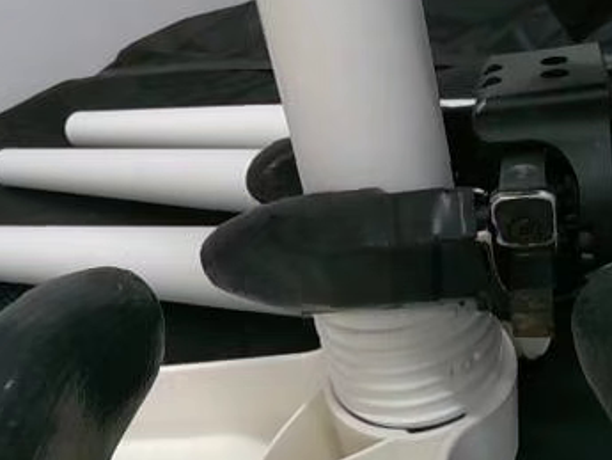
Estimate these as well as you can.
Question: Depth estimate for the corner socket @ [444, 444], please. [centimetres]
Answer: The camera is 19.5 cm from the corner socket @ [444, 444].

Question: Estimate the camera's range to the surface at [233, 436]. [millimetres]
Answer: I'd say 245 mm.

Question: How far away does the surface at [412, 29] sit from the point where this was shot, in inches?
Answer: It's about 6.6 in away.

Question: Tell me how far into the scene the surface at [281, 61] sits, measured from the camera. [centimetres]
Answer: Somewhere near 17.3 cm.

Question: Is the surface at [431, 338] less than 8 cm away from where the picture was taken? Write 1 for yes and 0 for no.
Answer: 0

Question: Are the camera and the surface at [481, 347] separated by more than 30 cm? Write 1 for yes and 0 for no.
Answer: 0

